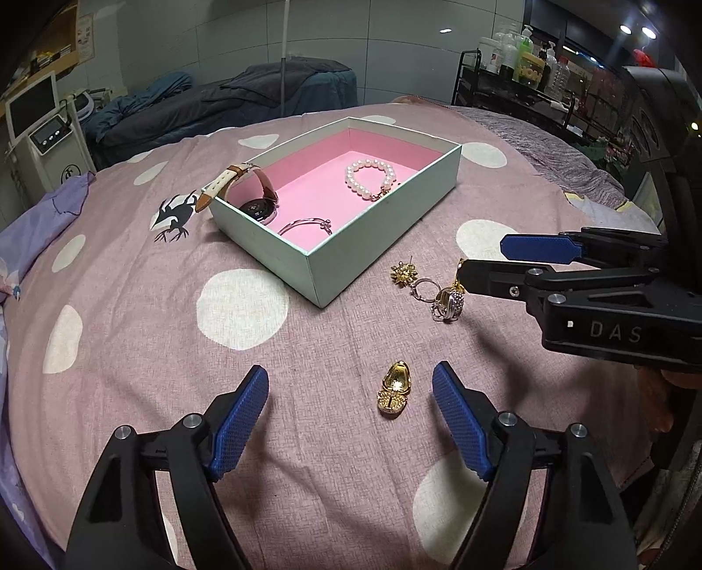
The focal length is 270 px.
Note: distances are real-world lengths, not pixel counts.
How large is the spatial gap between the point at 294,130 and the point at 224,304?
34.7cm

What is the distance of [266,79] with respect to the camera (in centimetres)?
63.5

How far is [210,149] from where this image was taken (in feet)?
1.15

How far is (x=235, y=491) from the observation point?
0.328 ft

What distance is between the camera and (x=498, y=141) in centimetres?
30.9

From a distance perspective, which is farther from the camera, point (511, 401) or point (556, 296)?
point (511, 401)

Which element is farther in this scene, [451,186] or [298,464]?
[451,186]

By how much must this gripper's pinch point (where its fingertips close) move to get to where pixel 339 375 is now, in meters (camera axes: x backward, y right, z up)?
(-0.014, -0.006, -0.009)

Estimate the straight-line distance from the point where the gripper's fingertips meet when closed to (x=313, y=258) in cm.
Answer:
5.8

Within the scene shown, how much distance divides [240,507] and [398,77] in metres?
1.55

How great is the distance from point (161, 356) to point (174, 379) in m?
0.02

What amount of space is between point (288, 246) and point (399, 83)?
1.41 metres

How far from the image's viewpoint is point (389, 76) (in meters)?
1.02

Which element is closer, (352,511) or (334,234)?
(352,511)

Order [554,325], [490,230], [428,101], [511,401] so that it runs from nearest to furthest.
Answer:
1. [554,325]
2. [511,401]
3. [490,230]
4. [428,101]

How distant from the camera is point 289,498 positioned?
0.10m

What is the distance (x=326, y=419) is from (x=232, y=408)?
0.198ft

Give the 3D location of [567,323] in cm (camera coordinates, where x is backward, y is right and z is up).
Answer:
(-6.8, 7.2, -0.9)

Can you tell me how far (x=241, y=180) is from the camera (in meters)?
0.23

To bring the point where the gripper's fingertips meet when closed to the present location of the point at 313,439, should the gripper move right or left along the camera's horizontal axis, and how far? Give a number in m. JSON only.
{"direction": "left", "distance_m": 0.018}

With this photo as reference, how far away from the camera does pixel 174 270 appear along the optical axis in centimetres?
19.2

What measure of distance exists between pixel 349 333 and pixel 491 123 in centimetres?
51.4

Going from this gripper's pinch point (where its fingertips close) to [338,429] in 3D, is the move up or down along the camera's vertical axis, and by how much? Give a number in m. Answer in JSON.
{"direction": "down", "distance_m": 0.033}

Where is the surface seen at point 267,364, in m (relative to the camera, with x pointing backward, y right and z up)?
(-0.147, -0.048, -0.040)

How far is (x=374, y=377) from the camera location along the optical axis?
14.2cm

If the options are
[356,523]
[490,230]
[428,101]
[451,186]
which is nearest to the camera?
[356,523]

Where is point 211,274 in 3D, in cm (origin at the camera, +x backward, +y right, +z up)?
(-18.9, -10.8, 1.6)
